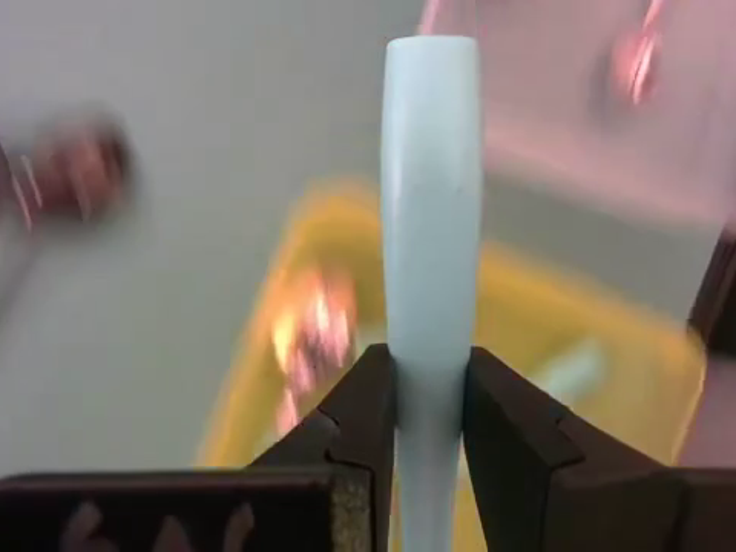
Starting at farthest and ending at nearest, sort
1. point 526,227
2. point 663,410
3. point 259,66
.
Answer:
point 526,227 > point 259,66 > point 663,410

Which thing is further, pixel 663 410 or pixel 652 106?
pixel 652 106

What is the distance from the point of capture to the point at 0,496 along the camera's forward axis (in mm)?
36

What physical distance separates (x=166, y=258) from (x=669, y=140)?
0.909ft

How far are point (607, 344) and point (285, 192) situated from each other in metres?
0.191

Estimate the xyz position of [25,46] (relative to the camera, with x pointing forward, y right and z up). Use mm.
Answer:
(227, -154, 103)

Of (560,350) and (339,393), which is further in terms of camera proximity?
(560,350)

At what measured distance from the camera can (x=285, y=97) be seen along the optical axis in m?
0.244

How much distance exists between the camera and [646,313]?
0.276 meters

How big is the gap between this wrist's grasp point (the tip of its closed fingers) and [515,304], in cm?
16.6

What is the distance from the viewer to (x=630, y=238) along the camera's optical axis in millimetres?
273

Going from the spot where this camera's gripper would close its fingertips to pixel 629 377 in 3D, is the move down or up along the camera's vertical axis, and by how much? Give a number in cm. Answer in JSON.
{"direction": "down", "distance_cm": 3.3}

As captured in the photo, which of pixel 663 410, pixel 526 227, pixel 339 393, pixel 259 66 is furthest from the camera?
pixel 526 227

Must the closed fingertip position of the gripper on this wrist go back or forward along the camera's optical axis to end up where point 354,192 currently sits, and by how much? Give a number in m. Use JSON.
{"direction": "forward", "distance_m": 0.141}

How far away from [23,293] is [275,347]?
117 mm

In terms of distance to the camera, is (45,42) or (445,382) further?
(45,42)

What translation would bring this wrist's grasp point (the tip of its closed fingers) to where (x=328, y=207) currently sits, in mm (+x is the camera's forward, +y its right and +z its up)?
(132, -32, 53)

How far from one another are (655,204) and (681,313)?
0.065m

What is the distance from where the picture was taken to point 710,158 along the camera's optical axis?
27.8cm

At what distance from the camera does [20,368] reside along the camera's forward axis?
0.230 meters

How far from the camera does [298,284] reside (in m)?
0.240

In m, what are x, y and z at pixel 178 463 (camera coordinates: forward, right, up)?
(0.242, -0.092, -0.091)

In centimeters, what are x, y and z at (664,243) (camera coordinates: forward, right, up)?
(27.6, 16.9, 1.9)

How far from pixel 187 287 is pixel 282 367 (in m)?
0.060

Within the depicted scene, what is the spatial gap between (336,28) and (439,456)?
0.219m

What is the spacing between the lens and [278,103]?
243 millimetres

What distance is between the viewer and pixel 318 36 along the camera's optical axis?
24.5cm
